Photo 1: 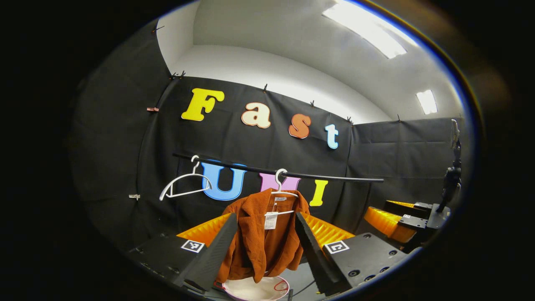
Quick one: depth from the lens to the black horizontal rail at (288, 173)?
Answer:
Roughly 43.9 centimeters.
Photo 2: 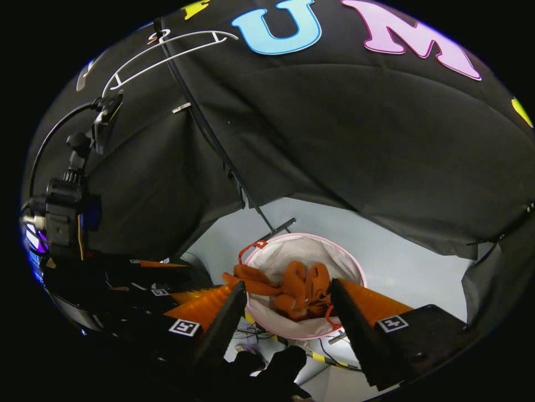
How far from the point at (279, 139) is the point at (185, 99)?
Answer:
Roughly 55.2 centimeters.
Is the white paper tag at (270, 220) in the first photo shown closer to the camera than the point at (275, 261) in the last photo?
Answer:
Yes.
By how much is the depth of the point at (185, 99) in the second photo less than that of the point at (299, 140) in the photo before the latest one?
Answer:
40.2 centimeters.
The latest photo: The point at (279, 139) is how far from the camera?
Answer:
Roughly 79.3 centimeters.
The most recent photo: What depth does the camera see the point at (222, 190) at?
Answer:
Roughly 122.6 centimeters.
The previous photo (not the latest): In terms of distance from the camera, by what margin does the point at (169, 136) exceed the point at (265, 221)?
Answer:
Roughly 39.4 centimeters.
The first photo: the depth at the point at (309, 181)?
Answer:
Roughly 98.4 centimeters.
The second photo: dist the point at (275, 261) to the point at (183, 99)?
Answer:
Roughly 95.2 centimeters.
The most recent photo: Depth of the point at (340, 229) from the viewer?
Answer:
Roughly 104.5 centimeters.
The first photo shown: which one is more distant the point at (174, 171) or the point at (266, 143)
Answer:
The point at (266, 143).
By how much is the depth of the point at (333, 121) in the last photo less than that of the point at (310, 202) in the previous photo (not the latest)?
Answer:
44.1 centimeters.
